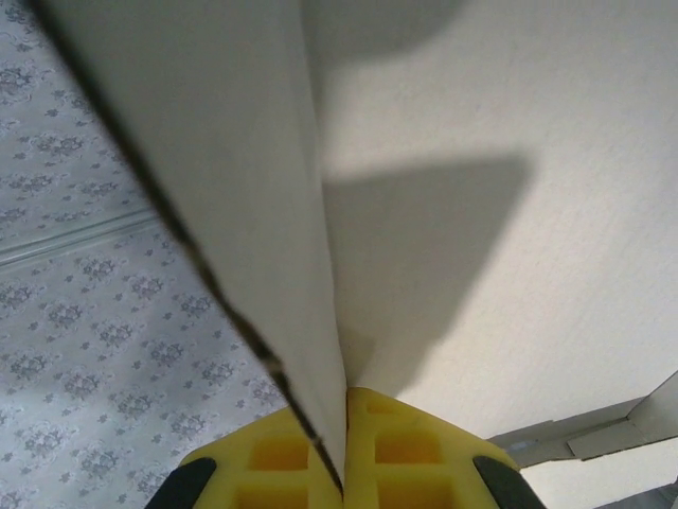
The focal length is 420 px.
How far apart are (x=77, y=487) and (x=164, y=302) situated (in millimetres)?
282

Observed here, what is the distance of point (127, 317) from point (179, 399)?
15.7 centimetres

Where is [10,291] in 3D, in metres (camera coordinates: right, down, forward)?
(-0.528, 0.058, 0.654)

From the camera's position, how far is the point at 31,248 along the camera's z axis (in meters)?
0.67

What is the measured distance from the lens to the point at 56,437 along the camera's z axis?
59.9cm

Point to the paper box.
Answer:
(255, 191)

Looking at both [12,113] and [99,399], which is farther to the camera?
[99,399]

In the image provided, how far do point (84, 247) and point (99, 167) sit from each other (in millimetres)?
183

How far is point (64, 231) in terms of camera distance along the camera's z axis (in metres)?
0.67

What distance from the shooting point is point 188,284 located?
69.4 centimetres

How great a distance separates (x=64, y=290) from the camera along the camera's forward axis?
0.67 metres

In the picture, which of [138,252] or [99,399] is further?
[138,252]

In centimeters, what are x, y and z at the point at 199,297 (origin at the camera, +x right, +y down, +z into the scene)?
(-23.5, 7.1, 69.0)

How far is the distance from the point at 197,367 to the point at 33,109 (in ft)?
1.35

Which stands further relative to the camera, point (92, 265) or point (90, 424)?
point (92, 265)

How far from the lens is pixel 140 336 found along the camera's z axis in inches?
25.91

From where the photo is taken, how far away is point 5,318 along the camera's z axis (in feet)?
2.10

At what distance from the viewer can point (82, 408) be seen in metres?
0.61
